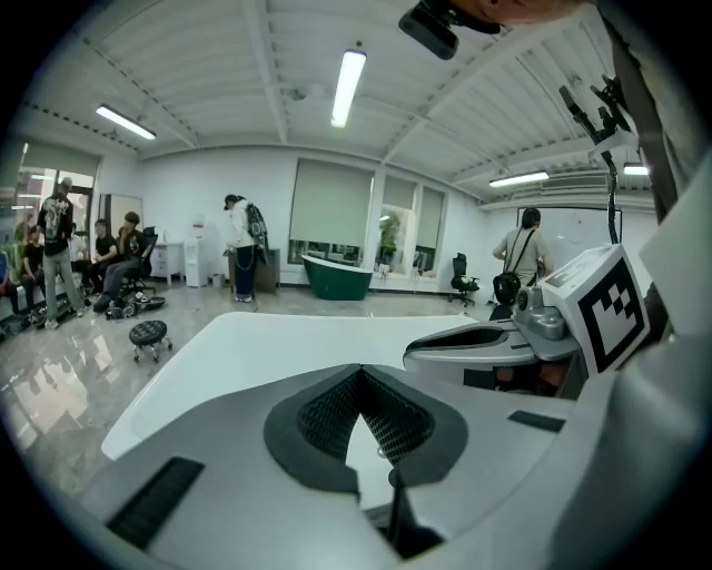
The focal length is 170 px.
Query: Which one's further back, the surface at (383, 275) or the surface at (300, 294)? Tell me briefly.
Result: The surface at (383, 275) is farther.
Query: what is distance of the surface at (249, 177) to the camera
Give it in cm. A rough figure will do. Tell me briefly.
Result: It's roughly 255 cm from the lens.
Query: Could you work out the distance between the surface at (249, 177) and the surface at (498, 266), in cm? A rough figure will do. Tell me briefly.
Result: Roughly 600 cm.
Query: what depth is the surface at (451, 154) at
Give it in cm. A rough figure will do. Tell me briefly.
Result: The depth is 242 cm.
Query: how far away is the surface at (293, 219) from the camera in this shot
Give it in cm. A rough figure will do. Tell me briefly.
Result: Roughly 304 cm from the viewpoint.
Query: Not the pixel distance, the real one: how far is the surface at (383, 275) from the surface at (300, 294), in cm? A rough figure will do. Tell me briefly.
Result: They're about 176 cm apart.
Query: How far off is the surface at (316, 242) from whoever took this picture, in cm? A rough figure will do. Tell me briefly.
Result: Somewhere near 327 cm.
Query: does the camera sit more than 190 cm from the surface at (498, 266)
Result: Yes.
